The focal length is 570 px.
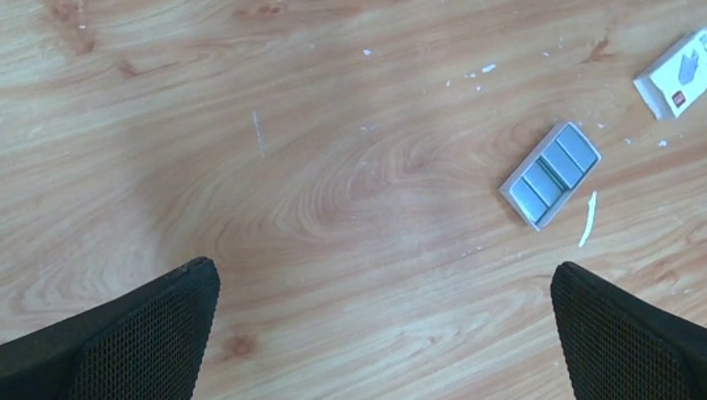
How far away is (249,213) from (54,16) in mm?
125

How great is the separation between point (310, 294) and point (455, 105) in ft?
0.419

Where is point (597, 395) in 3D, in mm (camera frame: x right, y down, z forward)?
(50, 40, 113)

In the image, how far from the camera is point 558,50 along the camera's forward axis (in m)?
0.324

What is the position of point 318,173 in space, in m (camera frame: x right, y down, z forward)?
(-0.018, -0.013, 0.290)

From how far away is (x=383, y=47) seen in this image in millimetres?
299

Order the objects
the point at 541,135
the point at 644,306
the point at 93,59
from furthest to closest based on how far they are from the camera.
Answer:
the point at 541,135, the point at 93,59, the point at 644,306

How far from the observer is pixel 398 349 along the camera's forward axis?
29.9 centimetres

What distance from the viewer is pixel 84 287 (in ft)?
0.865

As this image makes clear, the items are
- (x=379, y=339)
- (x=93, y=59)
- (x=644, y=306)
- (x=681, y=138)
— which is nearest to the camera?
(x=644, y=306)

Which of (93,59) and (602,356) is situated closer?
(602,356)

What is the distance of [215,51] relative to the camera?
0.278 m

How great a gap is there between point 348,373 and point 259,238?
8.3cm

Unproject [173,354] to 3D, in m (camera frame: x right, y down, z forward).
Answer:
(-0.038, 0.033, 0.121)

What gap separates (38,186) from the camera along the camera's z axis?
26.0 cm

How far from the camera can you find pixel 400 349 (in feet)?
0.981

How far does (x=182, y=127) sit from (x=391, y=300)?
13.6cm

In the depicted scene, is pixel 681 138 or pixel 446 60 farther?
pixel 681 138

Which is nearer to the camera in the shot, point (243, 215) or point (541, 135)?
point (243, 215)

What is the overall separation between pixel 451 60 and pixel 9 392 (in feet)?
0.901

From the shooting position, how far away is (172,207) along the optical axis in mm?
273

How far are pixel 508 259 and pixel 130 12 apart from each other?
9.08 inches

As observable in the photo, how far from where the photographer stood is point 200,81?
0.907 ft
